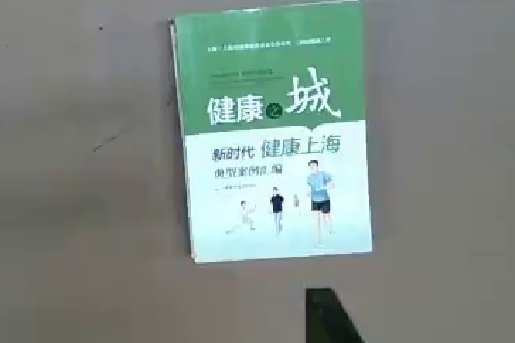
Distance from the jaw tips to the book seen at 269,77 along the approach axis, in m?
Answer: 0.363 meters from the fingertips.
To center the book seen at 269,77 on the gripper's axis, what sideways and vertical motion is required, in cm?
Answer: You'd move 9.2 centimeters right and 3.4 centimeters up.
